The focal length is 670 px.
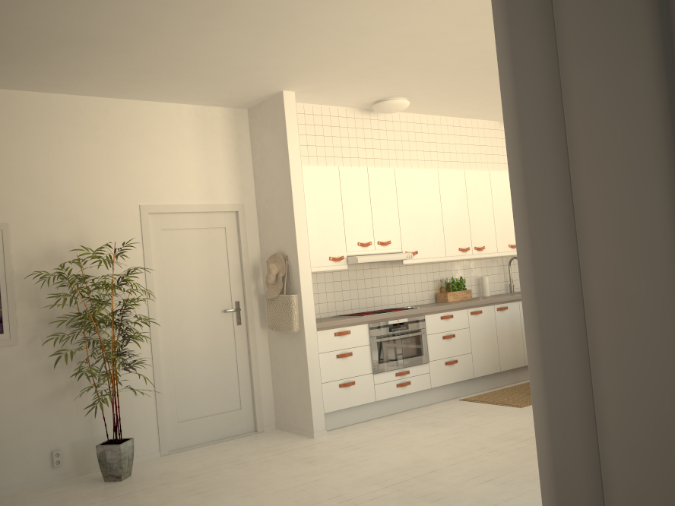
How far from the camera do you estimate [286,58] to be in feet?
15.9

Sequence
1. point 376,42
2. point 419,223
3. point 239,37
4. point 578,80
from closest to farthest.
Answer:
point 578,80 → point 239,37 → point 376,42 → point 419,223

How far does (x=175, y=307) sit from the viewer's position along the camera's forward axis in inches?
221

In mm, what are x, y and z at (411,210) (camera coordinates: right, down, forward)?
(742, -423, 6766)

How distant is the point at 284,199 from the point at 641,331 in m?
5.29

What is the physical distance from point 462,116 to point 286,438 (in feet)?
12.7

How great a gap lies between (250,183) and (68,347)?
2.10m

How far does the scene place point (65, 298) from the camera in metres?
4.64

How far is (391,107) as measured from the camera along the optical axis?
6232 millimetres

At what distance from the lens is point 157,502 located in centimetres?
420

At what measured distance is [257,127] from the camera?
236 inches

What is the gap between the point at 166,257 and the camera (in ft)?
18.3

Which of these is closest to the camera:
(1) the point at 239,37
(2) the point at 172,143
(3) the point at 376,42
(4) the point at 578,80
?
(4) the point at 578,80

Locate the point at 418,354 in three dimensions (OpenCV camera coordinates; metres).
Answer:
(0.76, 0.95, 6.34)

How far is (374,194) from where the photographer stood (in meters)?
6.49

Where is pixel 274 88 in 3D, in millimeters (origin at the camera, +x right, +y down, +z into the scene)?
(-523, -1355, 5555)

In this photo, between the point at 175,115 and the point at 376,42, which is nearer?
the point at 376,42

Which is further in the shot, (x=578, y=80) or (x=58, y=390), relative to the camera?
(x=58, y=390)

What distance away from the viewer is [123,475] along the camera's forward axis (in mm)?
4777

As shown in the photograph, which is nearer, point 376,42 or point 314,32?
point 314,32

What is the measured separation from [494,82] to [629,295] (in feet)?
19.2

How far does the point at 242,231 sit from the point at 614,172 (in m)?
5.59

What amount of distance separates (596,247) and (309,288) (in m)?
5.14
